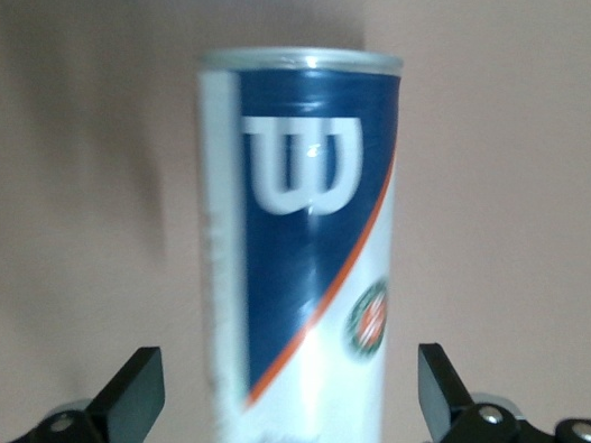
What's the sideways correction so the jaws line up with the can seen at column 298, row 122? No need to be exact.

5 mm right

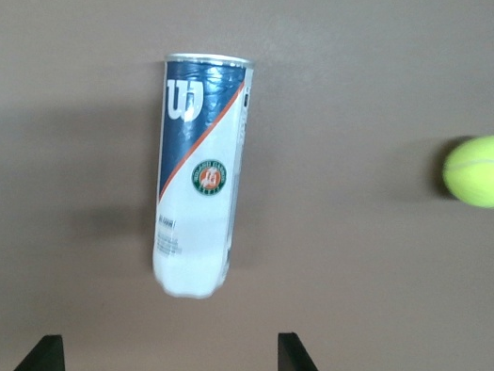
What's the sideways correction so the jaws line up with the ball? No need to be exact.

262 mm right

